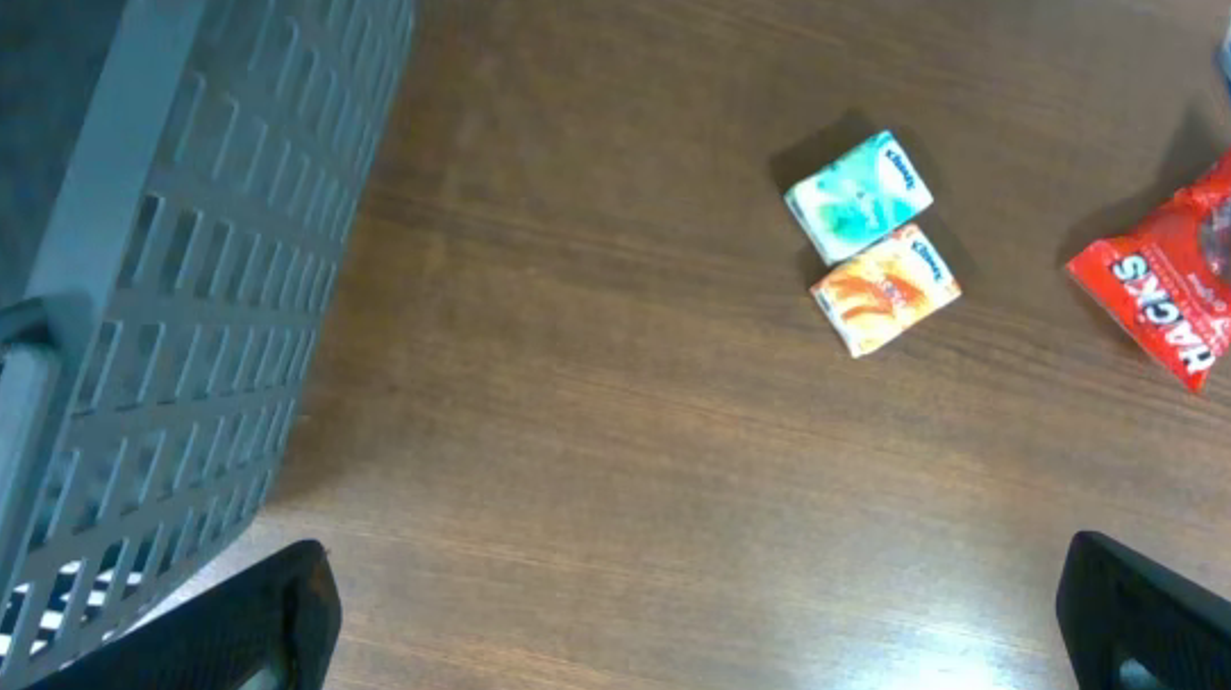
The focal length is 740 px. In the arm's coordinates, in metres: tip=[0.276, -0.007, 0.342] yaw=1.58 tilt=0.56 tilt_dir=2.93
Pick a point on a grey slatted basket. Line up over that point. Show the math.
Grey slatted basket: pixel (173, 282)
Going straight down, the gripper lands at: (621, 422)
Gap right in the image ~ -0.143 m
Gap up in the image ~ 0.054 m
Image right, in the arm's axes = (cos(yaw), sin(yaw)) = (cos(1.58), sin(1.58)) = (-0.009, 1.000)
Image up, in the arm's axes = (-sin(yaw), cos(yaw)) = (-1.000, -0.009)
Move = gap right * image right + gap up * image up = -0.143 * (-0.009, 1.000) + 0.054 * (-1.000, -0.009) = (-0.053, -0.143) m
Target = tip + move = (0.276, -0.007) + (-0.053, -0.143) = (0.223, -0.150) m
Distance to move = sqrt((-0.053)**2 + (-0.143)**2) = 0.153 m
Lined up before the move (within 0.02 m)? 0.153 >= 0.02, so no
